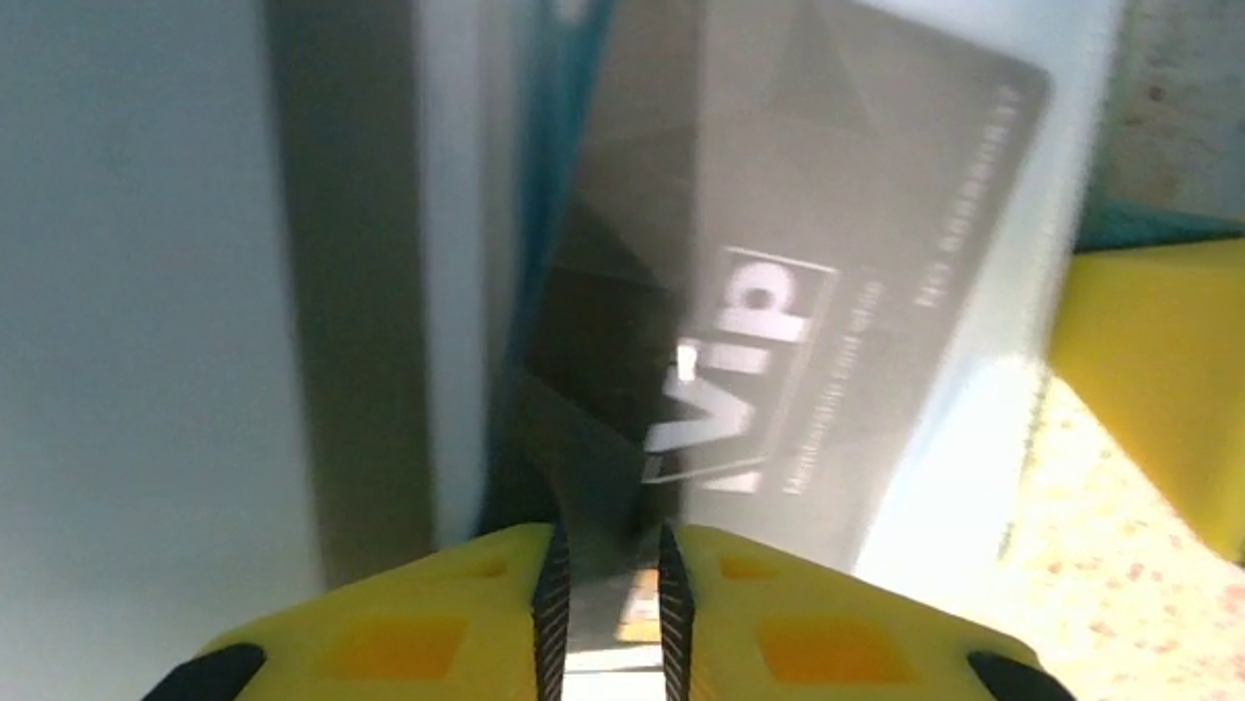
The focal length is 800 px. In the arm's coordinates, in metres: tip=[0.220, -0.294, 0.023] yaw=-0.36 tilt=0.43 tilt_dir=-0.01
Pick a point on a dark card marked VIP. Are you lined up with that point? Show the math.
Dark card marked VIP: pixel (789, 251)
Going straight down, the gripper lands at: (611, 558)
Error right in the picture ≈ 0.021 m
Error up in the picture ≈ 0.036 m
Picture right, in the arm's axes = (cos(yaw), sin(yaw)) = (cos(-0.36), sin(-0.36)) = (0.936, -0.352)
Picture up, in the arm's axes = (-sin(yaw), cos(yaw)) = (0.352, 0.936)
Move = error right * picture right + error up * picture up = 0.021 * (0.936, -0.352) + 0.036 * (0.352, 0.936) = (0.032, 0.026) m
New position = tip + move = (0.220, -0.294) + (0.032, 0.026) = (0.252, -0.268) m
Length of the move = sqrt(0.032^2 + 0.026^2) = 0.041 m
Lined up (within 0.02 m)? 0.041 >= 0.02, so no
